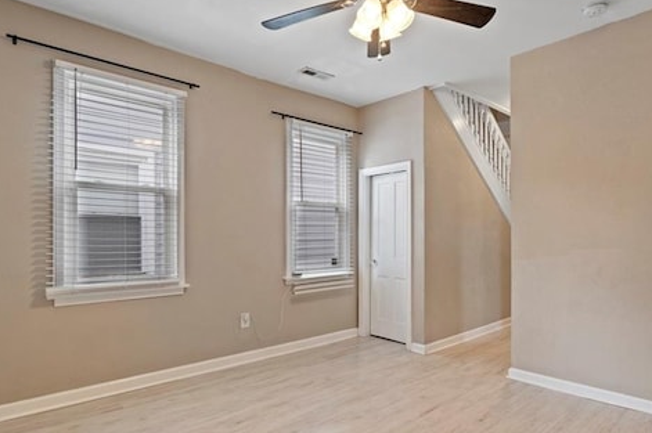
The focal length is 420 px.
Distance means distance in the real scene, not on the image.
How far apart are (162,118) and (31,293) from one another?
5.17 ft

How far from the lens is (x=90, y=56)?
327 centimetres

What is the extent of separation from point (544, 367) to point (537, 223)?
3.72 feet

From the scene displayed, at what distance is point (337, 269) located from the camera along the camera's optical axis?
15.5 ft

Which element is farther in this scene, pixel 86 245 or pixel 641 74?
pixel 86 245

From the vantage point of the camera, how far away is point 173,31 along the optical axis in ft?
10.9

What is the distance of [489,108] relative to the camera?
5.13 meters

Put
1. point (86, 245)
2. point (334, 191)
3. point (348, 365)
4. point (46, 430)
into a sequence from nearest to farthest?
point (46, 430) < point (86, 245) < point (348, 365) < point (334, 191)

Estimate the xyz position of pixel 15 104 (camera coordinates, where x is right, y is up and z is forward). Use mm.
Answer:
(-1996, 723, 2996)

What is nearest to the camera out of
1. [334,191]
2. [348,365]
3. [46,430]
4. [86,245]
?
[46,430]

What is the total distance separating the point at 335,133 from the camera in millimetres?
4734

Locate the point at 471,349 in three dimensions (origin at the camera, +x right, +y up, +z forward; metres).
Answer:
(1.51, -1.37, 4.21)

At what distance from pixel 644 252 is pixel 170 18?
3.63 m

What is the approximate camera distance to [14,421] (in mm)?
2844

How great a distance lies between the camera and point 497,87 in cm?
427

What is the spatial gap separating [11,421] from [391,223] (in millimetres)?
3451

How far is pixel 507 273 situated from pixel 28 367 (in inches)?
188

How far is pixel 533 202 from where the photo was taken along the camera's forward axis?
328 cm

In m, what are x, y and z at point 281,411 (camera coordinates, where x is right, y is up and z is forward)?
(-0.29, -1.31, 2.85)

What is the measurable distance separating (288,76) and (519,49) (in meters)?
2.07

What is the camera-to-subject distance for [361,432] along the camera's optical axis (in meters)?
2.50

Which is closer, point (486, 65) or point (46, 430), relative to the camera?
point (46, 430)

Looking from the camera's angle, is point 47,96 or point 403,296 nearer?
point 47,96
